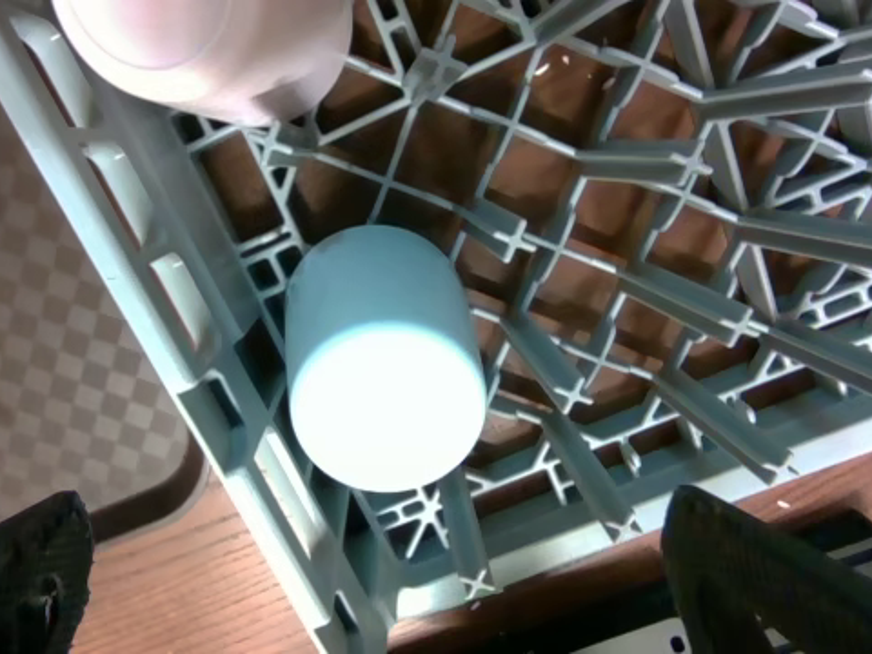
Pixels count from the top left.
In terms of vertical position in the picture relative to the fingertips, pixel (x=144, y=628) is further down.
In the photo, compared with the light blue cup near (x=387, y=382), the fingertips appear lower.
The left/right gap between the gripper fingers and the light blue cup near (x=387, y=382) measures 6 millimetres to the right.
